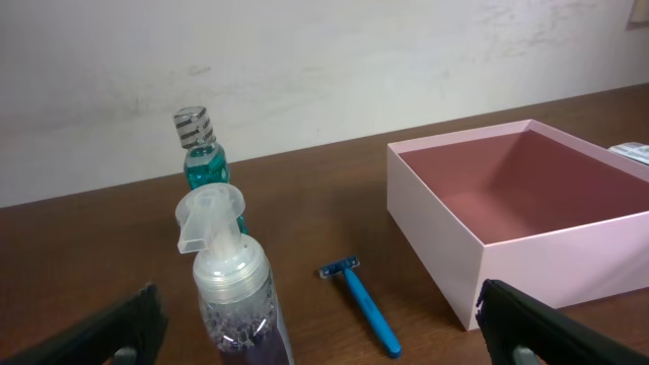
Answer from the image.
If the picture were mirrored vertically, on which side of the blue razor near x=341, y=267 would the green mouthwash bottle near x=206, y=167 show up, left or right?
=> left
If this shot were displayed mirrored, like a selfie preview, is the green mouthwash bottle near x=206, y=167 on the right or left of the blue razor near x=341, y=267?
=> right
